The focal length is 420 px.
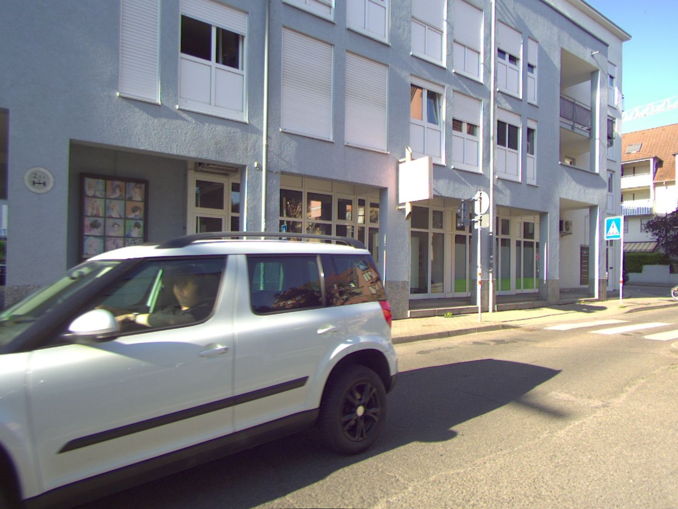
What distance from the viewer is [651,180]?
4237cm

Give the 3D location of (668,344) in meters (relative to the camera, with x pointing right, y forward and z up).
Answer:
(5.79, 7.58, -1.52)

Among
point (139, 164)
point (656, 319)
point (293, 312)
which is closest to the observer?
point (293, 312)

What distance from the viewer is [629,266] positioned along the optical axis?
132 feet

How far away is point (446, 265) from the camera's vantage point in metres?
14.9

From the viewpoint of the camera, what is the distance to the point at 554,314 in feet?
44.0

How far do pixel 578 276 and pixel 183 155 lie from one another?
1988 centimetres

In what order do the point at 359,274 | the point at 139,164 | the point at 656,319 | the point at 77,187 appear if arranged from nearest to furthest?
the point at 359,274
the point at 77,187
the point at 139,164
the point at 656,319

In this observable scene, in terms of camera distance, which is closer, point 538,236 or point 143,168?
point 143,168

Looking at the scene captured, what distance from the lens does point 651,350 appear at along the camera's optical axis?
770 centimetres

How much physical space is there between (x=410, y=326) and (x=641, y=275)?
4499 centimetres

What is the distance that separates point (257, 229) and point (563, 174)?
526 inches

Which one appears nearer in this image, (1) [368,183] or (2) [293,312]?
(2) [293,312]

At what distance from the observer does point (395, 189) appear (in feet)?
36.8

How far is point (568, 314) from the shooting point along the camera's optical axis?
13.6 metres

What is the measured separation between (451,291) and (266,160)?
350 inches

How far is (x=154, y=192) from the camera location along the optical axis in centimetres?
918

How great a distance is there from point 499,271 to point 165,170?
12.9 meters

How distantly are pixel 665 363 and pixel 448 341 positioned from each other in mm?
3518

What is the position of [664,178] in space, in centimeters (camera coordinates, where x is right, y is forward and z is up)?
(3123, 4156, 705)

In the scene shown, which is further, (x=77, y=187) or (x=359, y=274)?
(x=77, y=187)

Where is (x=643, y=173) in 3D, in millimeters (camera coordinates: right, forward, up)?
(29669, 42116, 7629)

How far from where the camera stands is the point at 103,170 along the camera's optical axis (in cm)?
857
